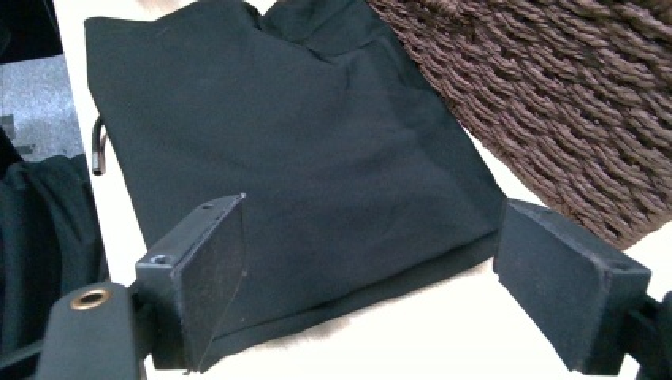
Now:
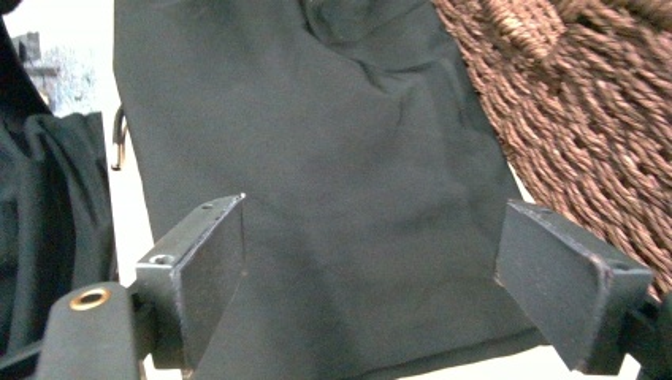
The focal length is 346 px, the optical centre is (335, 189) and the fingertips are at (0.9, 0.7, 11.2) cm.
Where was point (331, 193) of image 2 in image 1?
[297, 149]
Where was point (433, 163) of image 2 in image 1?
[383, 117]
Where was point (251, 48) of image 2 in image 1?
[211, 51]
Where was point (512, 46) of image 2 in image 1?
[431, 12]
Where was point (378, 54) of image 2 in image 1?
[324, 44]
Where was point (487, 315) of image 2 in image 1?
[451, 228]
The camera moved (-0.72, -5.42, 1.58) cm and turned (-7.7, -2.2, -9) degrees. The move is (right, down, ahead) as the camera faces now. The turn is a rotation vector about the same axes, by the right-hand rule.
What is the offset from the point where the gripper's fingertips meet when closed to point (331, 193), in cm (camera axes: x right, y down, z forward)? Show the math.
Match in image 1: (297, 149)
Lens distortion: small
With the camera's turn undone = (297, 149) rotated by (7.7, 2.2, 9) degrees = (320, 97)
Shift in y = 97 - 193 = -96 px
Pixels from centre = 97 - 189 = -92 px
Depth = (focal length × move down - pixels from centre × move ahead) / shift = (346 × (-5.42) - (-92) × 1.58) / (-96) = (-1875.32 - (-145.36)) / (-96) = -1729.96 / (-96) = 18.0 cm
Right of the camera = (x - centre x) × depth / focal length = (331 - 335) × 18.0 / 346 = -0.2 cm
Down from the camera = (y - centre y) × depth / focal length = (193 - 189) × 18.0 / 346 = 0.2 cm
Offset = (right, down, depth) - fingertips = (-0.2, 0.2, 18.0) - (0.9, 0.7, 11.2) = (-1.1, -0.5, 6.8) cm
Between the fingers? no
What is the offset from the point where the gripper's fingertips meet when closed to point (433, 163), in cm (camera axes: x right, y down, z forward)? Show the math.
Match in image 1: (383, 117)
Lens distortion: small
With the camera's turn undone = (383, 117) rotated by (7.7, 2.2, 9) degrees = (414, 76)
Shift in y = 76 - 163 = -87 px
Pixels from centre = 76 - 189 = -113 px
Depth = (focal length × move down - pixels from centre × move ahead) / shift = (346 × (-5.42) - (-113) × 1.58) / (-87) = (-1875.32 - (-178.54)) / (-87) = -1696.78 / (-87) = 19.5 cm
Right of the camera = (x - centre x) × depth / focal length = (433 - 335) × 19.5 / 346 = 5.5 cm
Down from the camera = (y - centre y) × depth / focal length = (163 - 189) × 19.5 / 346 = -1.5 cm
Offset = (right, down, depth) - fingertips = (5.5, -1.5, 19.5) - (0.9, 0.7, 11.2) = (4.6, -2.2, 8.3) cm
Between the fingers? no
